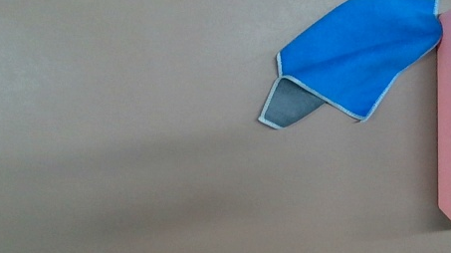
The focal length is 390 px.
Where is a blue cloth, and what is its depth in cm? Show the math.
Location: (345, 60)
Opposite edges: (314, 23), (385, 95)
Size in the image = sqrt((385 - 314)^2 + (95 - 23)^2) = 101 px
Actual size: about 14.9 cm
Distance = focal length * actual size / size in the image = 390 * 14.9 / 101 = 57.5 cm
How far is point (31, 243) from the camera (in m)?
0.646
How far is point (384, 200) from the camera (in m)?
0.616
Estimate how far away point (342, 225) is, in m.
0.628
